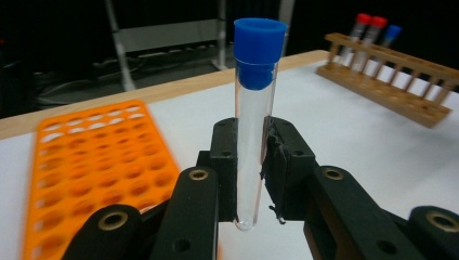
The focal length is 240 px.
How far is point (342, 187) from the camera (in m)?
0.063
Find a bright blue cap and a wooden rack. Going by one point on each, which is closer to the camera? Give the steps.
Bright blue cap: pixel (259, 31), depth: about 5.7 cm
Wooden rack: pixel (422, 109), depth: about 39.7 cm
Comparison: 5.7 < 39.7
Closer: bright blue cap
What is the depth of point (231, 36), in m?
2.381
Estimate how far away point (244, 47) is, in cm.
6.1
